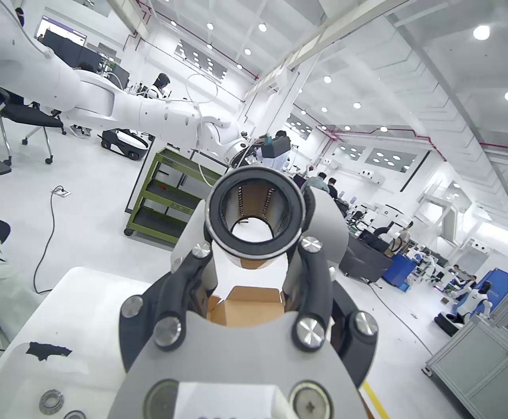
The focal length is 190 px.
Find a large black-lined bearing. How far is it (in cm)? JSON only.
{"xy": [260, 192], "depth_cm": 11.4}
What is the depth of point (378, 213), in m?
3.010
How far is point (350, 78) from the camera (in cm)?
422.3
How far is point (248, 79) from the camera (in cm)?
638.4
